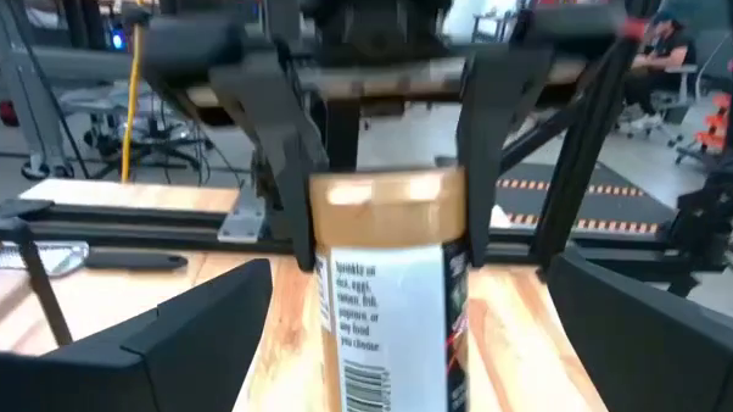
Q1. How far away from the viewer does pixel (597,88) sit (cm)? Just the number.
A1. 44.5

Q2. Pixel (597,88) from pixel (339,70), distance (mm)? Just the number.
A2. 400

